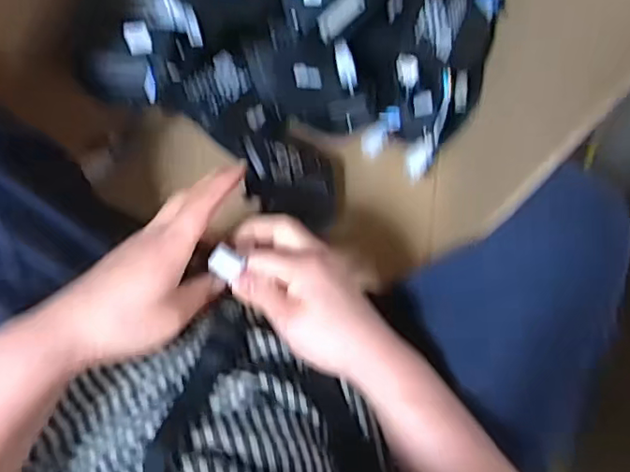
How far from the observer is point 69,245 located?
431 mm

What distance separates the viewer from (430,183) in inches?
24.32

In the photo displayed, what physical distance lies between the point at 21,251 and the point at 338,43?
0.37 m

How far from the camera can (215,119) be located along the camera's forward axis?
1.906 feet

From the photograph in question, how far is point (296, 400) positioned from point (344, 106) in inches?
13.78

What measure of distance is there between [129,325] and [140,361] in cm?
7.5

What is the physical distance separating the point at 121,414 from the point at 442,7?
1.575 feet

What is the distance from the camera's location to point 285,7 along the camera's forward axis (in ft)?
2.00

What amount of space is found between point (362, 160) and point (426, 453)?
1.172ft

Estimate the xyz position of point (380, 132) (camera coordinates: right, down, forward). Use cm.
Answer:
(7.5, -11.9, 64.4)

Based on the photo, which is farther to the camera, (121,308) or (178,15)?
(178,15)

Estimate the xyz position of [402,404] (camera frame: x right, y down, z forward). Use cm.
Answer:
(5.5, 10.6, 35.7)

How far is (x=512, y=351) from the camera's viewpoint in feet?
1.30

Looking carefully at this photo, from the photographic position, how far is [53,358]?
0.34 metres

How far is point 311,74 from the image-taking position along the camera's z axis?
0.62 meters

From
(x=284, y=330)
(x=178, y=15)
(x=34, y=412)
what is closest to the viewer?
(x=34, y=412)

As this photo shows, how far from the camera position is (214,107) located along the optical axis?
587 millimetres

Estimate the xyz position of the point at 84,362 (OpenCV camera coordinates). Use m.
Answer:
(-0.135, 0.074, 0.348)

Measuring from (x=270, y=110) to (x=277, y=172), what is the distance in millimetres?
140

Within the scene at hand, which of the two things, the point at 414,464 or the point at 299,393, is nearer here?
the point at 414,464

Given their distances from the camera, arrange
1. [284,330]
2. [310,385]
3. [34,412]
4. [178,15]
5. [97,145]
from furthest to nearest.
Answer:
[178,15], [97,145], [310,385], [284,330], [34,412]

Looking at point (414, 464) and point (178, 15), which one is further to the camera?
point (178, 15)

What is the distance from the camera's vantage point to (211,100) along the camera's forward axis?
1.931ft
